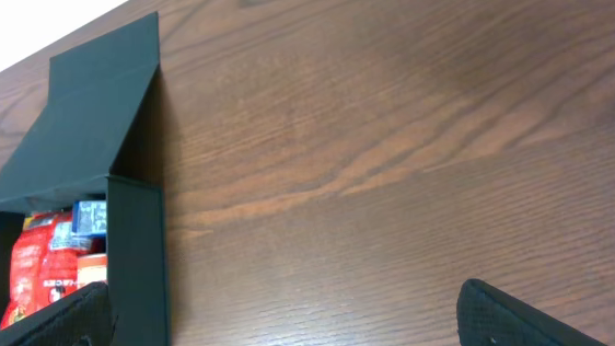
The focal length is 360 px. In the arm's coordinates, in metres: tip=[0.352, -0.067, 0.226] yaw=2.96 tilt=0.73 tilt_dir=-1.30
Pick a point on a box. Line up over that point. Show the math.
Box: pixel (62, 169)
Where the gripper would land: (379, 274)
Offset right in the picture ≈ -0.316 m
Offset up in the picture ≈ 0.104 m
Picture right, in the arm's axes = (cos(yaw), sin(yaw)) = (cos(2.96), sin(2.96)) = (-0.984, 0.181)
Picture up, in the arm's axes = (-sin(yaw), cos(yaw)) = (-0.181, -0.984)
Move = offset right * picture right + offset up * picture up = -0.316 * (-0.984, 0.181) + 0.104 * (-0.181, -0.984) = (0.292, -0.160) m
Goal = tip + move = (0.352, -0.067) + (0.292, -0.160) = (0.644, -0.227) m
Length of the move = sqrt(0.292^2 + (-0.160)^2) = 0.333 m
Lined up already (within 0.02 m)? 0.333 >= 0.02, so no
